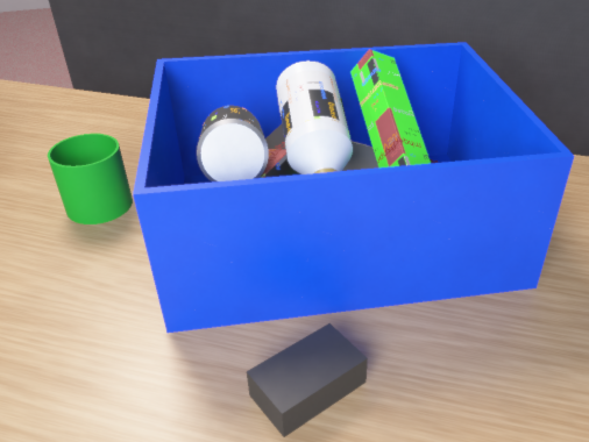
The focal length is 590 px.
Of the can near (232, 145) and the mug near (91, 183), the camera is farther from the mug.
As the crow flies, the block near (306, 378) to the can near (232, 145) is 22 cm.
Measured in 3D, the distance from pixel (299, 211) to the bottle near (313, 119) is 10 cm.
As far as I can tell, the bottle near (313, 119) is 58 cm from the camera.
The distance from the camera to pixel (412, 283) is 61 cm.
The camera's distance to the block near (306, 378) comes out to 51 cm.
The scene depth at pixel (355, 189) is 53 cm.
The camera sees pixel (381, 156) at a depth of 66 cm.
